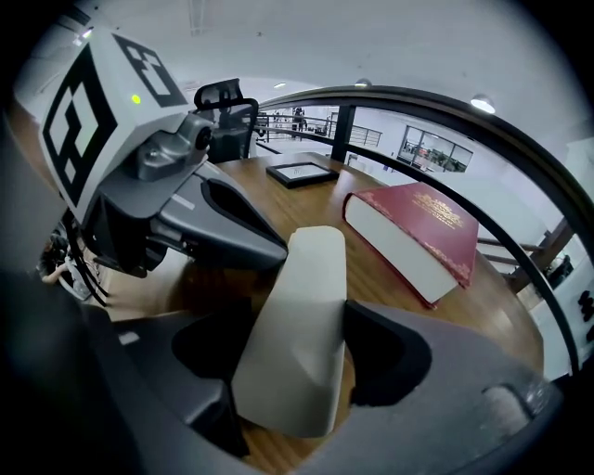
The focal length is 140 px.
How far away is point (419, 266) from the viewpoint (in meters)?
0.11

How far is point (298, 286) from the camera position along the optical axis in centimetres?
9.8

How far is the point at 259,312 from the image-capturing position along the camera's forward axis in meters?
0.11

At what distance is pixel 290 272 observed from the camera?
0.11m

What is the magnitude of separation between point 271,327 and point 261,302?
38 mm

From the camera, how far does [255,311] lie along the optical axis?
108mm

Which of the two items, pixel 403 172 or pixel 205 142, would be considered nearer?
pixel 205 142

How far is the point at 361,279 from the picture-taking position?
0.448 ft

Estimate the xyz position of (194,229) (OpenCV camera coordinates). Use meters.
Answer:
(-0.054, -0.002, 0.063)

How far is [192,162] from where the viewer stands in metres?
0.08

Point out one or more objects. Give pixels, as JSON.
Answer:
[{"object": "glasses case", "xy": [302, 325]}]

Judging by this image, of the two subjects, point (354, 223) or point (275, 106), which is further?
point (275, 106)

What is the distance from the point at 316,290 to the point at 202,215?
0.288 feet

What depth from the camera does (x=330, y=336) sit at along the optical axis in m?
0.07

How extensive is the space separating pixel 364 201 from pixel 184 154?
18.0 centimetres

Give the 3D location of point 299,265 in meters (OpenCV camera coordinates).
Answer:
(0.001, 0.026, 0.108)

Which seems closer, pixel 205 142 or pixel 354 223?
pixel 205 142

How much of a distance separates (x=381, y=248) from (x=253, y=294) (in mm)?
153
